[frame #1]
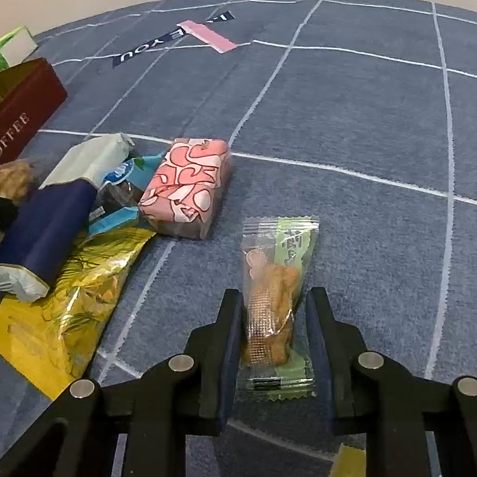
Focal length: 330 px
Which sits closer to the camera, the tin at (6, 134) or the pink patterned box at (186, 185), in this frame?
The pink patterned box

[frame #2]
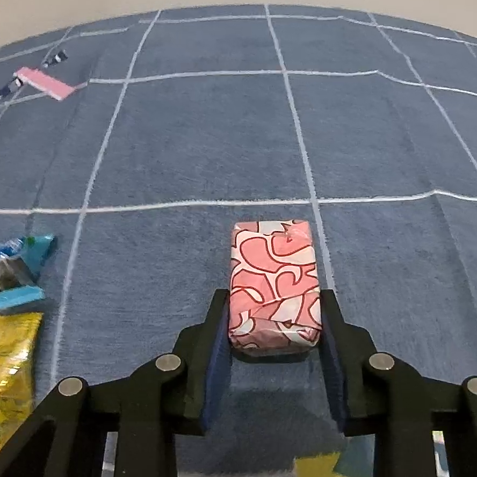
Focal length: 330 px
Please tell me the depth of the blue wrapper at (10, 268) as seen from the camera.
0.114 meters

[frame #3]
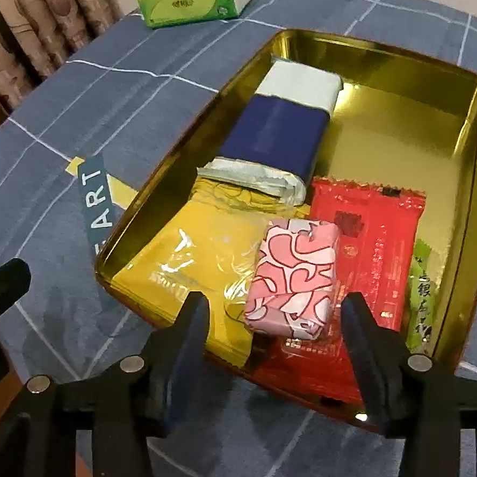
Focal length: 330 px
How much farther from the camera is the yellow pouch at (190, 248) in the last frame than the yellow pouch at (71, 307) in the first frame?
0.030 meters

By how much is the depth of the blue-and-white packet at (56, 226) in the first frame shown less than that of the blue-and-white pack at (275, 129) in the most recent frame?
0.058 meters

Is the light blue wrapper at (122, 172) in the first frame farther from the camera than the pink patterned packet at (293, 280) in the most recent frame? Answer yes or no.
Yes

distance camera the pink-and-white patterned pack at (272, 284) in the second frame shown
0.111 meters

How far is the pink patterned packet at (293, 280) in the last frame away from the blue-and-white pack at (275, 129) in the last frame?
0.106 meters

